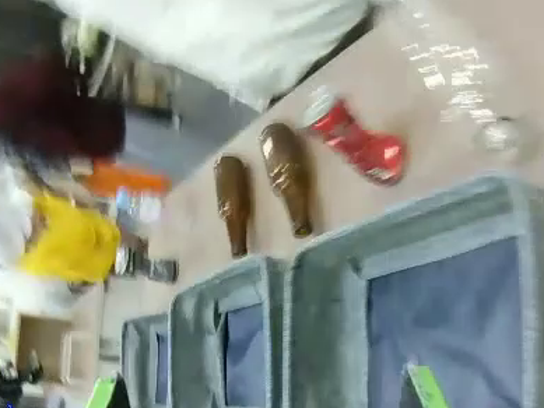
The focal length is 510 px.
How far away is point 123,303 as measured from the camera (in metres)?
2.42

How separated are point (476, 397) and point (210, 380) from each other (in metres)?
0.51

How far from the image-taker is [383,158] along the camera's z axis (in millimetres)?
542

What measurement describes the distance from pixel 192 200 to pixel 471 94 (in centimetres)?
71.6

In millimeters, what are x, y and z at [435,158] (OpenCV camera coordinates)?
(172, -50, 517)

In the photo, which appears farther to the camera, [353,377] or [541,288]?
[353,377]

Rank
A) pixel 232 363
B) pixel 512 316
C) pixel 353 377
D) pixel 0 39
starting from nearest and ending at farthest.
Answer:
pixel 512 316, pixel 353 377, pixel 232 363, pixel 0 39

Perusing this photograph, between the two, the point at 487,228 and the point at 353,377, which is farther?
the point at 353,377

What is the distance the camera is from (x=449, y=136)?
19.97 inches

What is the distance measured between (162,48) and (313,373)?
628 mm

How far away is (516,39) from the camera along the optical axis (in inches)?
17.72

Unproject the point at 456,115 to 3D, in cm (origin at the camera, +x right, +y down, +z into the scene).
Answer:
(19.2, -9.5, 50.4)

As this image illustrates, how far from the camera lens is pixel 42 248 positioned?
243.7 centimetres

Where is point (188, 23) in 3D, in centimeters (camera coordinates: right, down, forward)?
(-13.6, -30.4, 80.4)

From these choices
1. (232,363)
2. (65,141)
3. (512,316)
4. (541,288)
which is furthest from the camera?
(65,141)

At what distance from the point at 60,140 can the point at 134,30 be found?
1.31 meters

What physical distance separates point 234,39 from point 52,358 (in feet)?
7.66

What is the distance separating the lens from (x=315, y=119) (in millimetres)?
510

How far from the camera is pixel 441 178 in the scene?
506mm

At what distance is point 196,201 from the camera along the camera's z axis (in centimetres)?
106.8

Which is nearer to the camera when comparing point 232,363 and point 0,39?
point 232,363

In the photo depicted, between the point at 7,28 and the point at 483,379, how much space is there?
577.5 cm

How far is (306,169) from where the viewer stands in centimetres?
71.1
